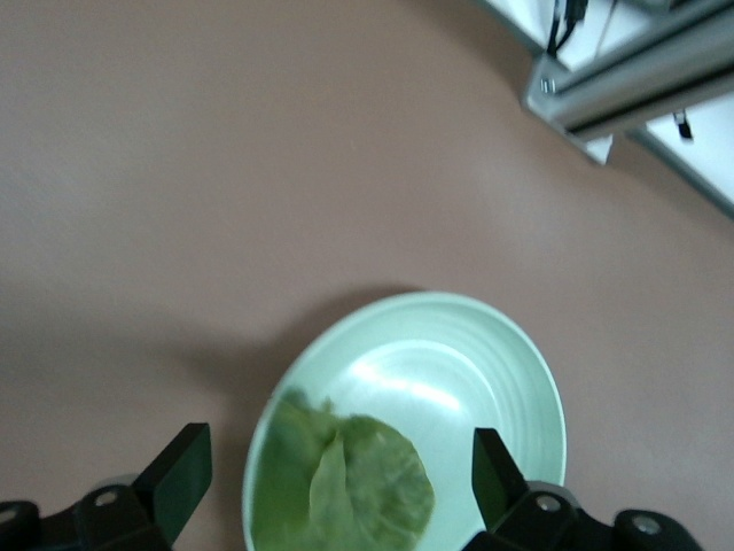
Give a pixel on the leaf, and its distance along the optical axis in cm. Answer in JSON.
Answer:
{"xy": [345, 488], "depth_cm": 23.2}

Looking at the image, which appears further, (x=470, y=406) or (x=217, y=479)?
(x=470, y=406)

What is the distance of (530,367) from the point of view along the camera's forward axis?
0.893 feet

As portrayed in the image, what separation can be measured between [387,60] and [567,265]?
0.18m

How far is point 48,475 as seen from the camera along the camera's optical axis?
198mm

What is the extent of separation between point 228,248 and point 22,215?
8.9 centimetres

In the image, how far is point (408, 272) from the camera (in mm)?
267

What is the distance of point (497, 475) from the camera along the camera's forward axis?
12.1cm

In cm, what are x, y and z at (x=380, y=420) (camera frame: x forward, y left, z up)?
(24.4, -0.5, -7.7)

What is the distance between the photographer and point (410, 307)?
24.2 centimetres

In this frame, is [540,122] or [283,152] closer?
[283,152]

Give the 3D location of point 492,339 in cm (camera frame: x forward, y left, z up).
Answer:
(26.7, -7.3, -3.5)

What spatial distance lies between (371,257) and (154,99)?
13.7cm

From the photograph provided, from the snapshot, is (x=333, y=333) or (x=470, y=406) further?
(x=470, y=406)

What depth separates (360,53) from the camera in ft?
0.84

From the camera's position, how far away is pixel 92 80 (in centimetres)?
20.6

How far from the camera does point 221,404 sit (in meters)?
0.23

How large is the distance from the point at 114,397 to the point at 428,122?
228 millimetres
